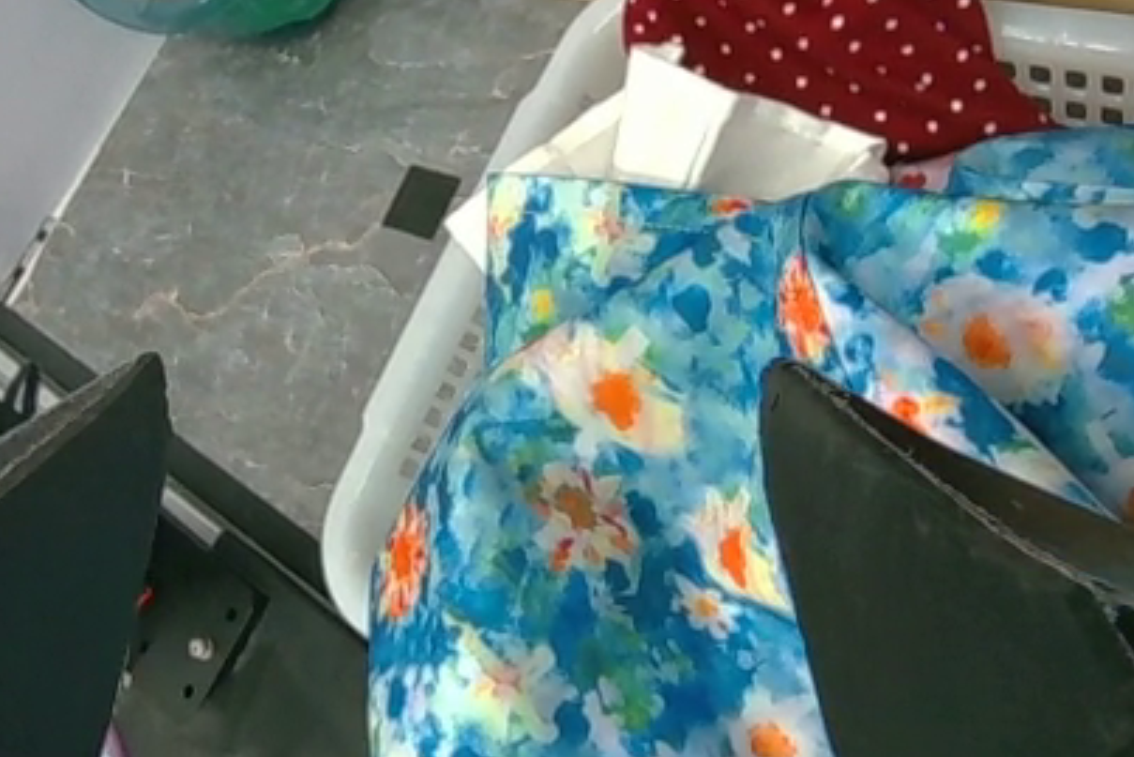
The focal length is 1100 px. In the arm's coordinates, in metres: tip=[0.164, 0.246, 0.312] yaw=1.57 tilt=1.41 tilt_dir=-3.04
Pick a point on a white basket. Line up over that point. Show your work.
White basket: pixel (1104, 66)
Where the gripper would land: (930, 667)
Error right in the image ≈ 0.101 m
Error up in the image ≈ 0.150 m
Image right, in the arm's axes = (cos(yaw), sin(yaw)) = (cos(1.57), sin(1.57)) = (0.001, 1.000)
Image up, in the arm's axes = (-sin(yaw), cos(yaw)) = (-1.000, 0.001)
Move = error right × image right + error up × image up = 0.101 × (0.001, 1.000) + 0.150 × (-1.000, 0.001) = (-0.150, 0.101) m
Target = tip + move = (0.164, 0.246) + (-0.150, 0.101) = (0.014, 0.347) m
Length of the move = √((-0.150)² + 0.101²) = 0.181 m
Lined up already (within 0.02 m)? 0.181 ≥ 0.02, so no
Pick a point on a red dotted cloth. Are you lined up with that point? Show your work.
Red dotted cloth: pixel (783, 7)
Where the gripper would land: (930, 667)
Error right in the image ≈ 0.021 m, after correcting for the viewing angle (in raw pixels, the point is left of the landing spot)
Error up in the image ≈ 0.178 m
Image right, in the arm's axes = (cos(yaw), sin(yaw)) = (cos(1.57), sin(1.57)) = (0.001, 1.000)
Image up, in the arm's axes = (-sin(yaw), cos(yaw)) = (-1.000, 0.001)
Move = error right × image right + error up × image up = 0.021 × (0.001, 1.000) + 0.178 × (-1.000, 0.001) = (-0.178, 0.021) m
Target = tip + move = (0.164, 0.246) + (-0.178, 0.021) = (-0.014, 0.267) m
Length of the move = √((-0.178)² + 0.021²) = 0.179 m
Lined up (within 0.02 m)? 0.179 ≥ 0.02, so no
